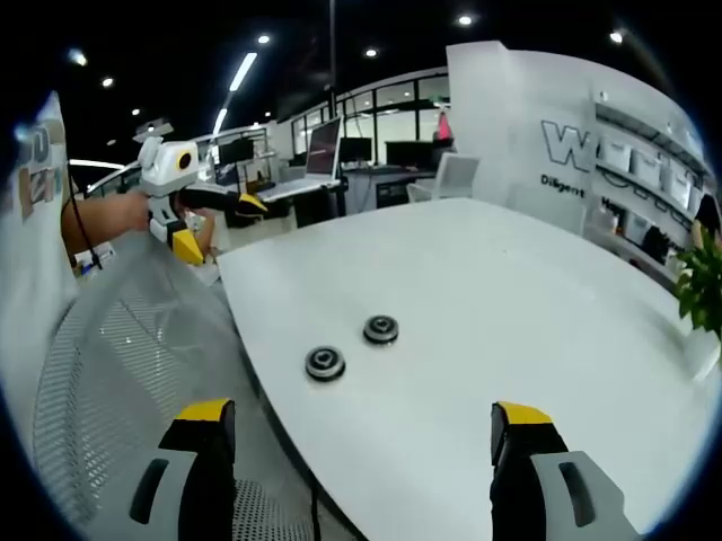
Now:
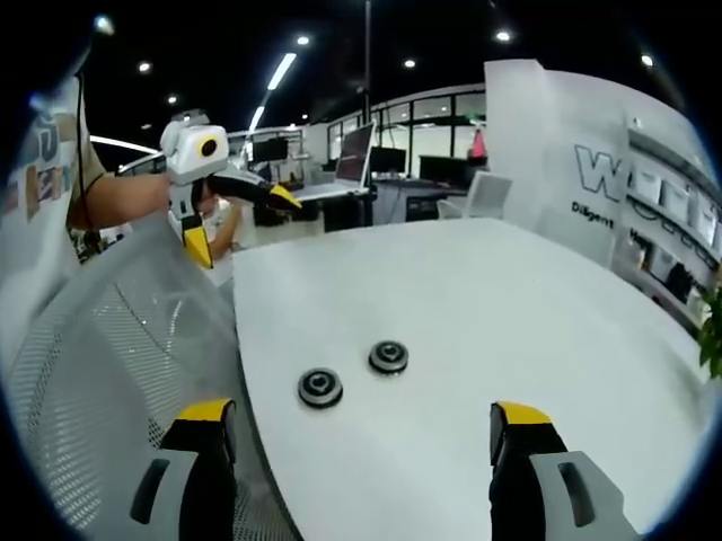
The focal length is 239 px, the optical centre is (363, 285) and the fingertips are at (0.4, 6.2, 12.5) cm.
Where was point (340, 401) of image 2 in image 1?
[343, 373]
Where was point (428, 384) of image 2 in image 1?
[419, 350]
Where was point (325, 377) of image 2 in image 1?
[328, 353]
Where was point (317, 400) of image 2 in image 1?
[323, 374]
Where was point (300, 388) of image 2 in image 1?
[307, 364]
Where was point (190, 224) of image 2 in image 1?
[175, 228]
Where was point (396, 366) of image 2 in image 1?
[388, 337]
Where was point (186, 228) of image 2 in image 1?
[173, 231]
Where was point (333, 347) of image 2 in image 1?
[328, 325]
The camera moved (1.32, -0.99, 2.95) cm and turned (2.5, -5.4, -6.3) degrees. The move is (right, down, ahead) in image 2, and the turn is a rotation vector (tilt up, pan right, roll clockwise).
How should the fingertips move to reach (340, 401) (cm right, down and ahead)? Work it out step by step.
Match in image 1: (343, 373)
Lens distortion: too large to triangulate
Depth ≈ 21.5 cm
Right of the camera ≈ -2.4 cm
Down from the camera ≈ 11.4 cm
Offset = (right, down, depth) - fingertips = (-2.4, 11.4, 21.5) - (0.4, 6.2, 12.5) = (-2.8, 5.2, 9.0) cm
Would the fingertips close on that exact spot? no
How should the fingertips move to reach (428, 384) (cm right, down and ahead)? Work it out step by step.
Match in image 1: (419, 350)
Lens distortion: too large to triangulate
Depth ≈ 23.4 cm
Right of the camera ≈ 6.9 cm
Down from the camera ≈ 10.6 cm
Offset = (right, down, depth) - fingertips = (6.9, 10.6, 23.4) - (0.4, 6.2, 12.5) = (6.5, 4.4, 10.9) cm
Would the fingertips close on that exact spot? no
